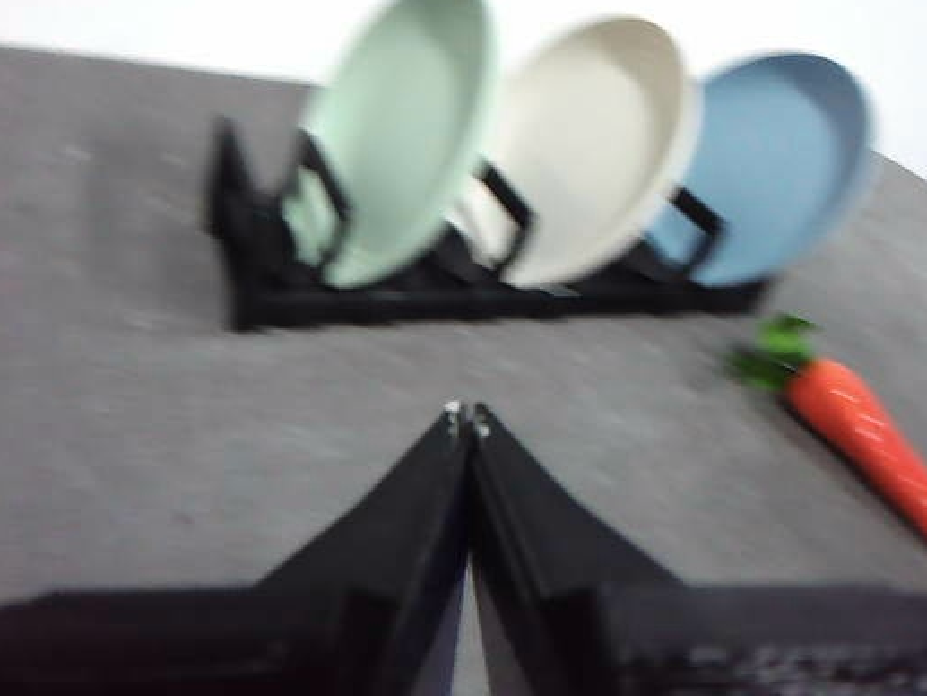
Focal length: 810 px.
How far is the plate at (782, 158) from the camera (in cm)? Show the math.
Real size ≈ 13.5 cm
Opposite edges: (688, 175), (870, 161)
Size in the image = √((870 - 688)² + (175 - 161)²) = 183 px
Distance from the camera = focal length · real size / size in the image = 810 · 13.5 / 183 = 59.8 cm
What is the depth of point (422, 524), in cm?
9.1
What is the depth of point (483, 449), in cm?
11.2
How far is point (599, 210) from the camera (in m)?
0.520
